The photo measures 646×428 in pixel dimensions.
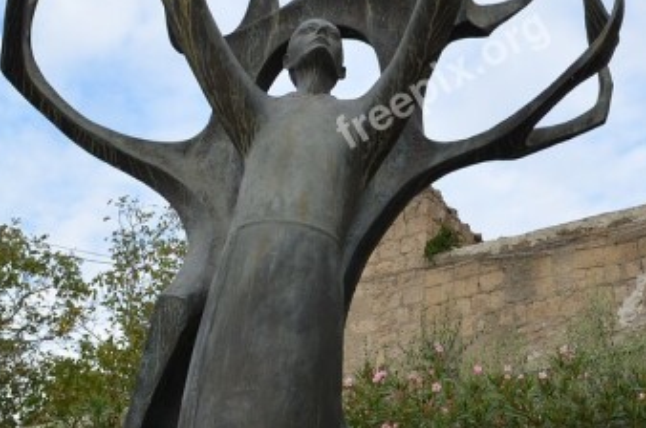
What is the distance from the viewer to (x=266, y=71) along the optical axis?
3654mm

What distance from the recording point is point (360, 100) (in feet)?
10.2

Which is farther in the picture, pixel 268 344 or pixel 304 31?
pixel 304 31

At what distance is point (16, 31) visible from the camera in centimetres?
341

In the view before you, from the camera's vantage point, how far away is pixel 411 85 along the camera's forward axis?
3.05 metres

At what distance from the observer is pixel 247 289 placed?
273cm

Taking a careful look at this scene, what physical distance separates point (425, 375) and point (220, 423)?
14.3 ft

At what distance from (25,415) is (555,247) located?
30.7ft

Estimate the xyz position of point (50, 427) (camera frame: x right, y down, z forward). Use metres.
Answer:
(-1.46, 1.15, 6.82)

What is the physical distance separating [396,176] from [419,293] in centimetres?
898

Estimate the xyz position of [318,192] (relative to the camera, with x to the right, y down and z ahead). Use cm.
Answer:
(-1, -5, 291)

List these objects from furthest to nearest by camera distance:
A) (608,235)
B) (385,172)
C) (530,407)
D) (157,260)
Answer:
(157,260), (608,235), (530,407), (385,172)

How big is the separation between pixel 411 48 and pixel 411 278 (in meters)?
9.21

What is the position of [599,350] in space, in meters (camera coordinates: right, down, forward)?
(1.91, 0.95, 8.12)

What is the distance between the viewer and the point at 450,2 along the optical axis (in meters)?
2.95

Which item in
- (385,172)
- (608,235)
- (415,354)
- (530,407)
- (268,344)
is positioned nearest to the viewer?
(268,344)

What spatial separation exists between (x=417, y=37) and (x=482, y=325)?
28.3 ft

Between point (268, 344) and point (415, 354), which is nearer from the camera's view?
point (268, 344)

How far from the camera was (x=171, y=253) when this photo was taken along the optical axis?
1785 centimetres

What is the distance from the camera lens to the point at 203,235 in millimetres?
3163

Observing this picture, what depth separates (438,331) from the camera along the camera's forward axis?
10223 mm

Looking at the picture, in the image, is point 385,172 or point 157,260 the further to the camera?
point 157,260

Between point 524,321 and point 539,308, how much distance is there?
0.63 feet
